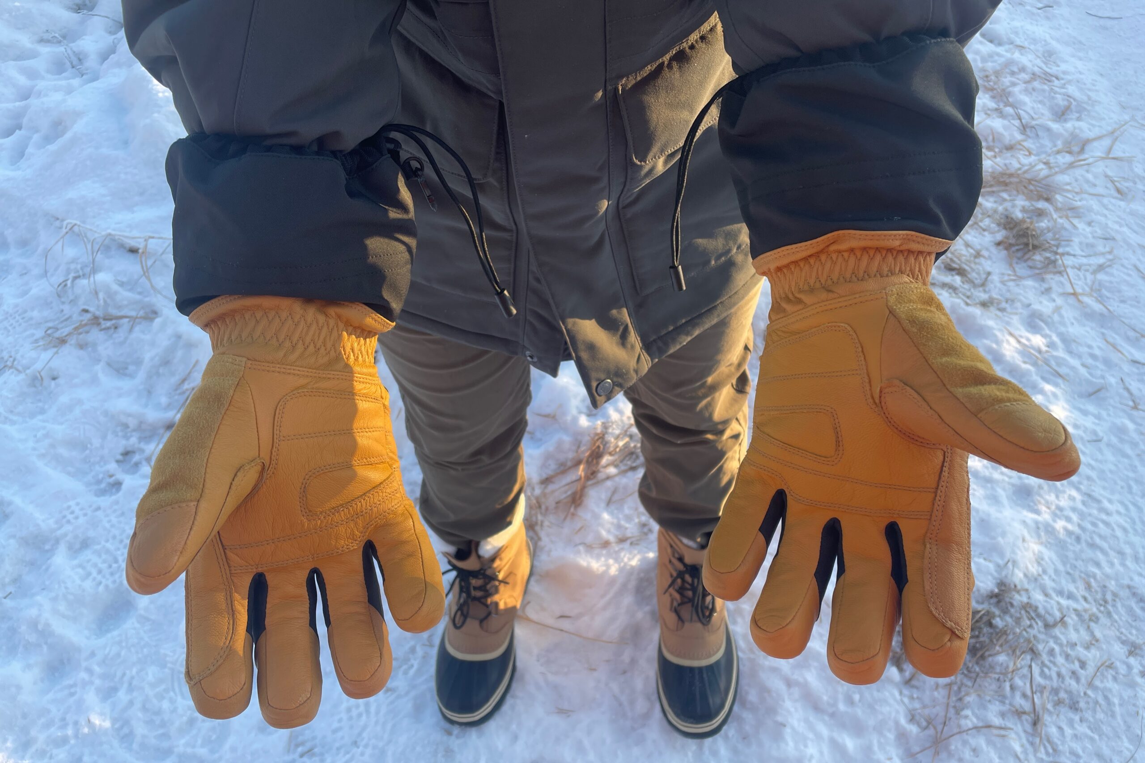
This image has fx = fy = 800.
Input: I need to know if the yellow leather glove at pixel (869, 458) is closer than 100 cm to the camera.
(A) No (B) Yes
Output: (B) Yes
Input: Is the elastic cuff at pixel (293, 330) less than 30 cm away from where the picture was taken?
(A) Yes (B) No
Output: (B) No
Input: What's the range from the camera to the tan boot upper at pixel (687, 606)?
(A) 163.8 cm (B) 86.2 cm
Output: (B) 86.2 cm
